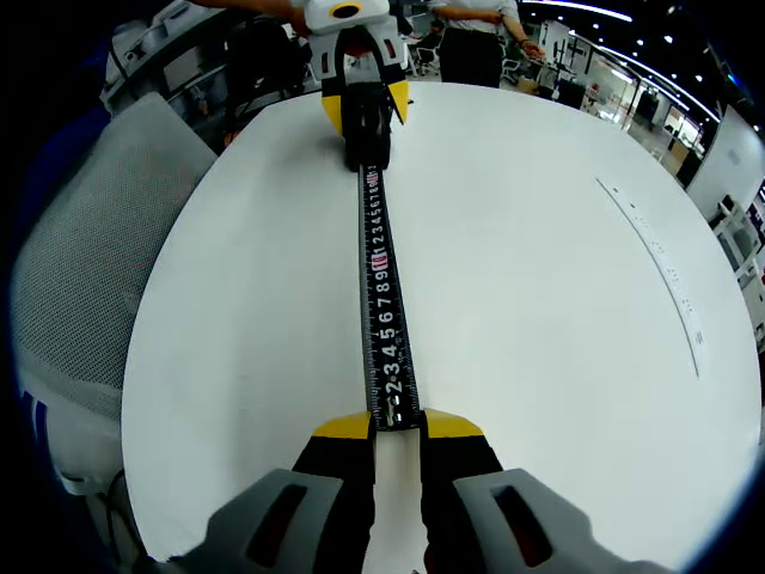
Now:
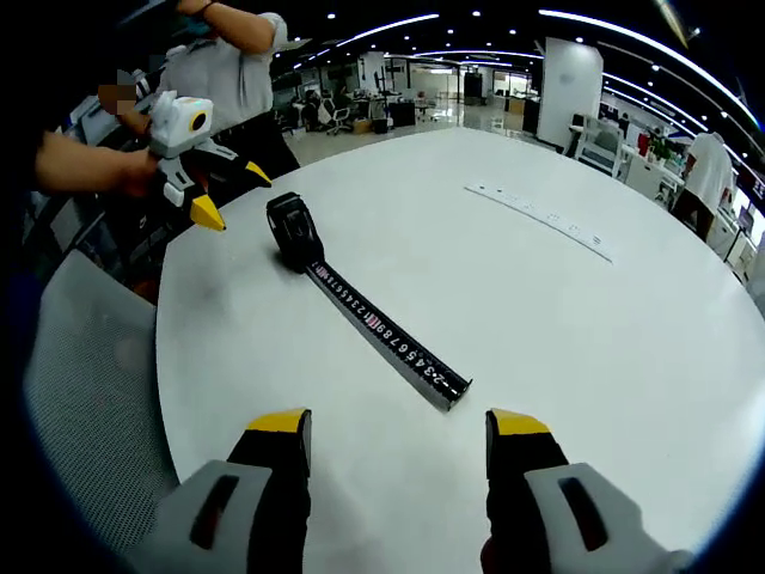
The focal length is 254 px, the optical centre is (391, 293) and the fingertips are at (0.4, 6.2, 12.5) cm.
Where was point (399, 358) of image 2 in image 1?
[371, 326]
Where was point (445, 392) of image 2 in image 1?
[386, 412]
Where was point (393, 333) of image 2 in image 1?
[390, 290]
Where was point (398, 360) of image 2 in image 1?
[368, 328]
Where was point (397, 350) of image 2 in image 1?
[376, 315]
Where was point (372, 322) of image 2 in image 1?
[378, 261]
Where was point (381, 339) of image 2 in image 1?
[372, 288]
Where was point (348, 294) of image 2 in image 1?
[378, 215]
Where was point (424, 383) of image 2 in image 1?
[373, 380]
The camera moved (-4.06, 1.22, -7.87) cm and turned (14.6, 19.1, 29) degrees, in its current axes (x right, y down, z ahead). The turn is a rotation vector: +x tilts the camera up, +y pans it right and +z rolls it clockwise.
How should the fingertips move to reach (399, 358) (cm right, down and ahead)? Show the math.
Match in image 1: (371, 326)
Lens distortion: small
Without the rotation = (371, 326) rotated by (-14.6, -19.1, -29) degrees = (319, 429)
Disparity in x = 319 - 399 = -80 px
Pixels from centre = 319 - 391 = -72 px
Depth = (focal length × move right - pixels from centre × move ahead) / disparity = (254 × (-4.06) - (-72) × (-7.87)) / (-80) = (-1031.24 - 566.64) / (-80) = -1597.88 / (-80) = 20.0 cm
Right of the camera = (x - centre x) × depth / focal length = (399 - 391) × 20.0 / 254 = 0.6 cm
Down from the camera = (y - centre y) × depth / focal length = (358 - 293) × 20.0 / 254 = 5.1 cm
Offset = (right, down, depth) - fingertips = (0.6, 5.1, 20.0) - (0.4, 6.2, 12.5) = (0.2, -1.1, 7.5) cm
Would closing now pinch that exact spot? no
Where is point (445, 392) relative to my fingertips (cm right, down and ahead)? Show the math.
Match in image 1: (386, 412)
Lens distortion: small
Without the rotation = (386, 412) rotated by (-14.6, -19.1, -29) degrees = (384, 513)
Disparity in y = 513 - 392 = 121 px
Pixels from centre = 513 - 293 = 220 px
Depth = (focal length × move down - pixels from centre × move ahead) / disparity = (254 × 1.22 - 220 × (-7.87)) / 121 = (309.88 - (-1731.4)) / 121 = 2041.28 / 121 = 16.9 cm
Right of the camera ≈ 3.9 cm
Down from the camera ≈ 7.1 cm
Offset = (right, down, depth) - fingertips = (3.9, 7.1, 16.9) - (0.4, 6.2, 12.5) = (3.5, 0.9, 4.4) cm
Would closing now pinch that exact spot? no
